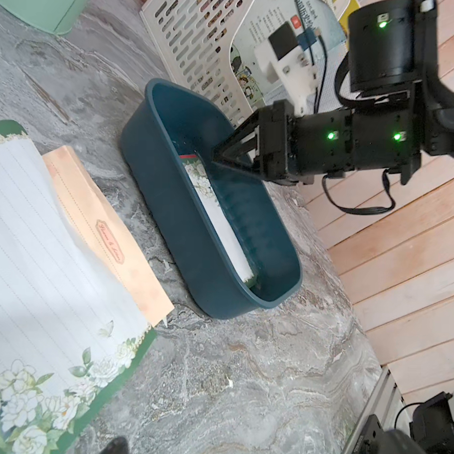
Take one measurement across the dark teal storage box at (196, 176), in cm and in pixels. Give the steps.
Real span ≈ 22.2 cm
Endpoints: (150, 81), (260, 306)
Span in pixels = sqrt((260 - 150)^2 + (306 - 81)^2) = 250 px
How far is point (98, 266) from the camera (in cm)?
23.3
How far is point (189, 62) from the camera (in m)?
0.485
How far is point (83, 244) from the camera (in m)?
0.230
